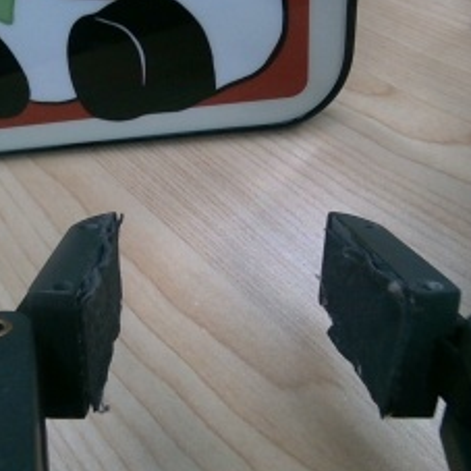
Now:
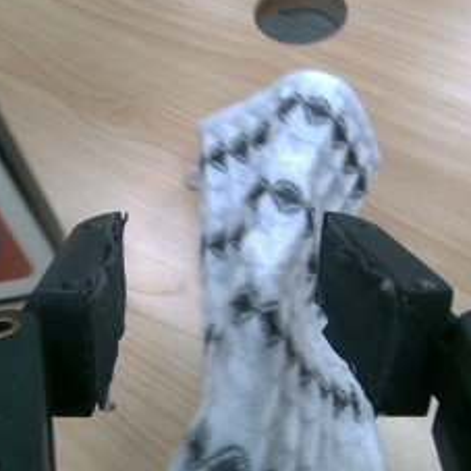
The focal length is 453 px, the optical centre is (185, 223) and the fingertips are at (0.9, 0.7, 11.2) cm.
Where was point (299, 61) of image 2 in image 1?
out of view
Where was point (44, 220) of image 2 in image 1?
[351, 15]
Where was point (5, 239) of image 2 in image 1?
[298, 35]
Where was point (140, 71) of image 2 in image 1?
out of view
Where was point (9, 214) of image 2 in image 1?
out of view
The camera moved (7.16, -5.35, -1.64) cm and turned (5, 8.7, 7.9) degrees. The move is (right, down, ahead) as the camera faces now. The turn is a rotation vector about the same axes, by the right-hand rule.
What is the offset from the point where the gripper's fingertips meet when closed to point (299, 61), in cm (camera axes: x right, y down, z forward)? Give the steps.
In image 1: out of view, so can't triangulate
Depth by eye: about 22.8 cm
Right of the camera = (x - centre x) * depth / focal length = (299 - 185) * 22.8 / 453 = 5.7 cm
Down from the camera = (y - centre y) * depth / focal length = (61 - 223) * 22.8 / 453 = -8.2 cm
From the fingertips = (right, down, depth) - fingertips = (5.7, -8.2, 22.8) - (0.9, 0.7, 11.2) = (4.8, -8.9, 11.6) cm
Between the fingers? no
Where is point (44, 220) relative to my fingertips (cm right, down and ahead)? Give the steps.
In image 1: (351, 15)
Lens distortion: small
Without the rotation = (351, 15) rotated by (-5, -8.7, -7.9) degrees = (247, 53)
Disparity in x = 247 - 44 = 203 px
Pixels from centre = 247 - 185 = 62 px
Depth = (focal length * move right - pixels from centre * move ahead) / disparity = (453 * 7.16 - 62 * (-1.64)) / 203 = (3243.48 - (-101.68)) / 203 = 3345.16 / 203 = 16.5 cm
Right of the camera = (x - centre x) * depth / focal length = (44 - 185) * 16.5 / 453 = -5.1 cm
Down from the camera = (y - centre y) * depth / focal length = (220 - 223) * 16.5 / 453 = -0.1 cm
From the fingertips = (right, down, depth) - fingertips = (-5.1, -0.1, 16.5) - (0.9, 0.7, 11.2) = (-6.0, -0.8, 5.3) cm
Between the fingers? no
